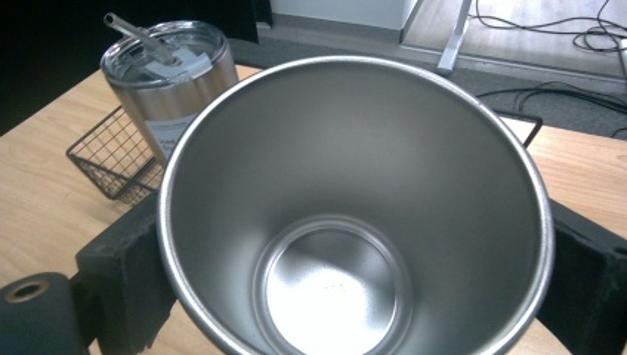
### Say which is more distant from the camera: the straw located at (x=132, y=28) or the shiny metal cup located at (x=355, y=213).
The straw is more distant.

### I'm trying to tell which is farther from the camera, the spot at (x=329, y=176) or the spot at (x=428, y=48).
the spot at (x=428, y=48)

### How far is the spot at (x=321, y=157) from where the picture was taken? Use cm.
I'd estimate 9.9 cm.

### Hey, which is nearer the camera, the spot at (x=457, y=30) or the spot at (x=244, y=213)?
Pretty sure it's the spot at (x=244, y=213).

### Is the spot at (x=95, y=96) nearer to the camera than the spot at (x=24, y=173), or the other way round?
The spot at (x=24, y=173).

### Now find how far the straw located at (x=132, y=28) is from the spot at (x=457, y=30). Use cm.
Around 177.2 cm, point to point.

